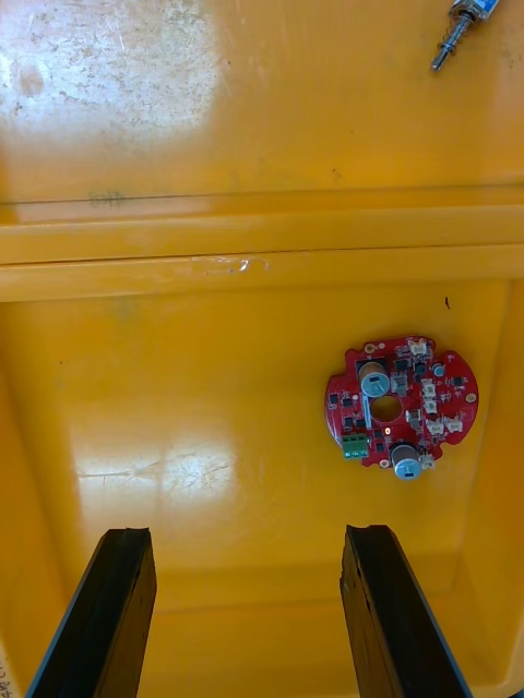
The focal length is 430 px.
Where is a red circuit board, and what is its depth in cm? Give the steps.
Position in the image: (433, 400)
Edges: (325, 402), (477, 402)
Size in the image = 477 - 325 = 152 px
Actual size ≈ 9.1 cm
Distance = focal length × actual size / size in the image = 430 × 9.1 / 152 = 25.7 cm
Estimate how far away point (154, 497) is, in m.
0.29
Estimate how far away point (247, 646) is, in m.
0.32
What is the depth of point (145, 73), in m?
0.20
